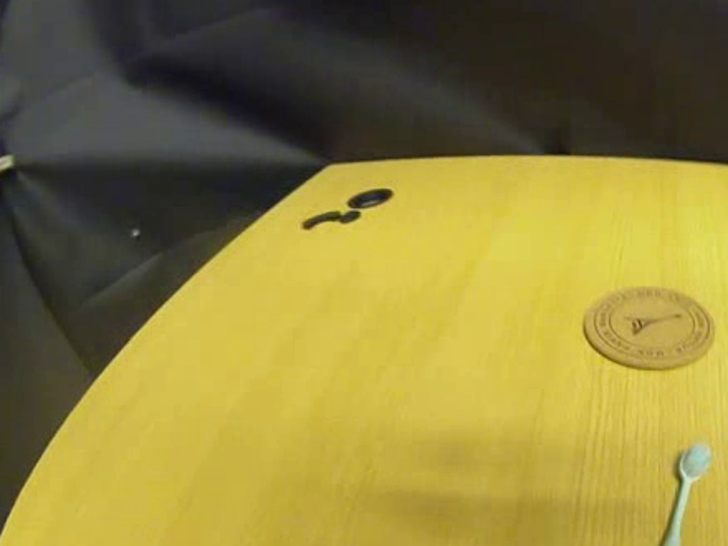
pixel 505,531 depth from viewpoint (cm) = 21.3
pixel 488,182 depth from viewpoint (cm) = 59.9
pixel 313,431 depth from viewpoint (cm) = 31.4
